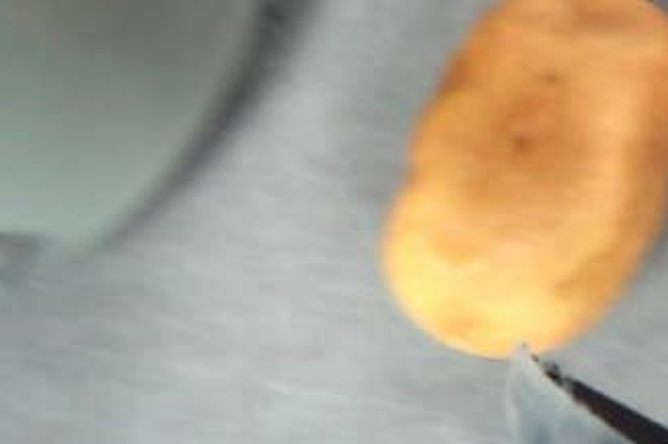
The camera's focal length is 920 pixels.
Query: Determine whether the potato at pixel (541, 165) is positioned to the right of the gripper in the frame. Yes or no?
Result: yes
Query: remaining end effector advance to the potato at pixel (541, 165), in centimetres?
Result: That'd be 7.9cm.
